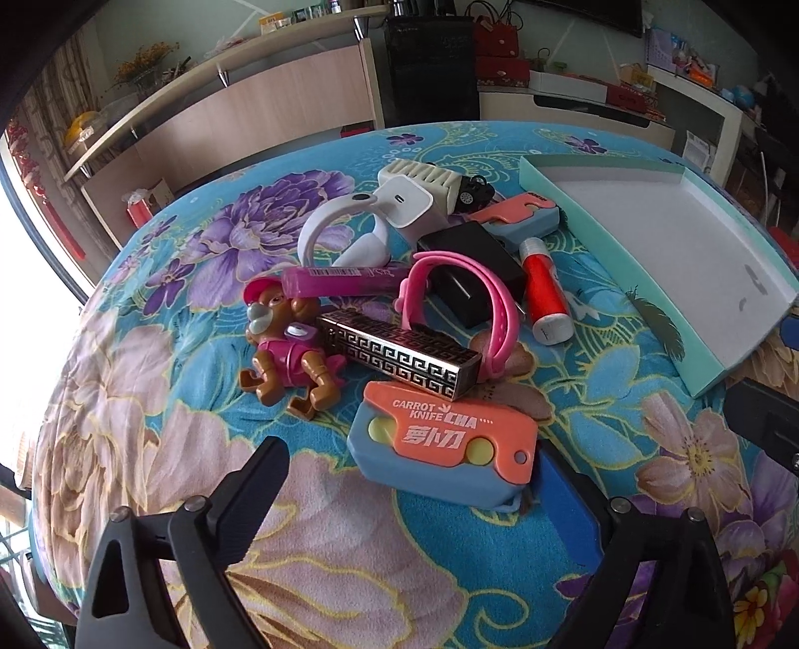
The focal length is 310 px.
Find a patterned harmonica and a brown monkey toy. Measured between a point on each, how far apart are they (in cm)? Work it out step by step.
Patterned harmonica: pixel (425, 359), depth ~ 11.6 cm
Brown monkey toy: pixel (287, 359), depth ~ 13.0 cm
Gap in the image plane ~ 6.0 cm
Depth gap = 13.0 - 11.6 = 1.4 cm
Straight-line distance = sqrt(gap in the image plane**2 + depth gap**2) = sqrt(6.0**2 + 1.4**2) = 6.2 cm
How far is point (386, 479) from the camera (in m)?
0.11
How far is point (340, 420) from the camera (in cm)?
13.4
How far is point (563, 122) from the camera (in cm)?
99.2
